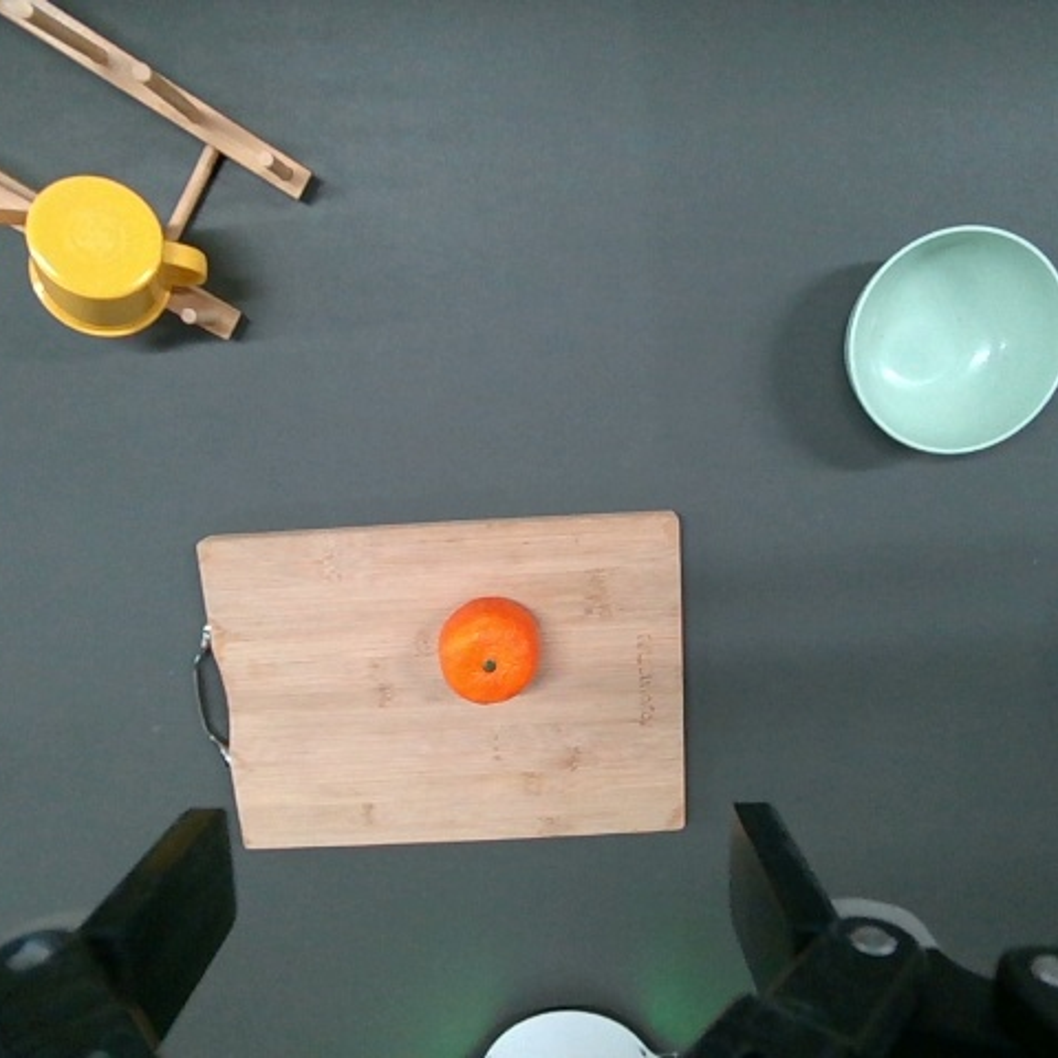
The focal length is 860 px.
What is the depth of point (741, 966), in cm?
67.4
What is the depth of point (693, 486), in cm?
59.0
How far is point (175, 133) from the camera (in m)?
0.54
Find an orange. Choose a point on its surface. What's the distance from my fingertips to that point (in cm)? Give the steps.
Where the fingertips would meet: at (484, 861), depth ≈ 16.4 cm
Orange: at (490, 640), depth ≈ 54.4 cm
Forward = object depth − fingertip depth = 54.4 − 16.4 = 38.0 cm
Right of the fingertips ≈ -2.0 cm
Down from the fingertips ≈ 0.2 cm
Distance = √(forward² + right² + down²) = √(38.0² + (-2.0)² + 0.2²) = 38.1 cm
